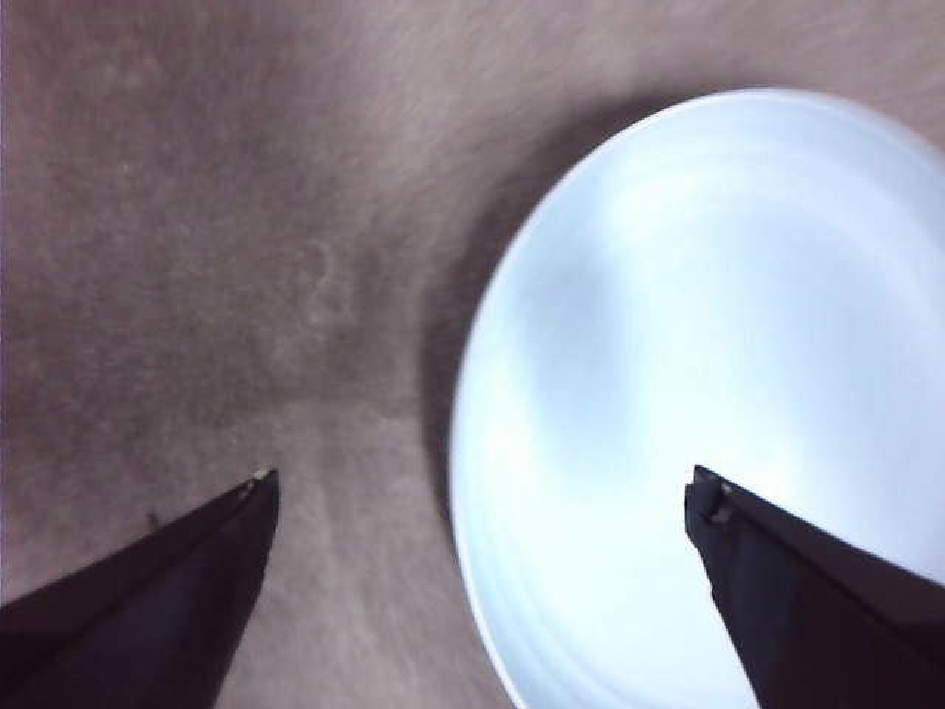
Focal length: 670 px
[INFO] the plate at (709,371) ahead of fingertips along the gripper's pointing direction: 7.4 centimeters
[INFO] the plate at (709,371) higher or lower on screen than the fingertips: higher
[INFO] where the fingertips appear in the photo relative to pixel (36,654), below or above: above
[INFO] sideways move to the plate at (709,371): right 6.8 centimeters
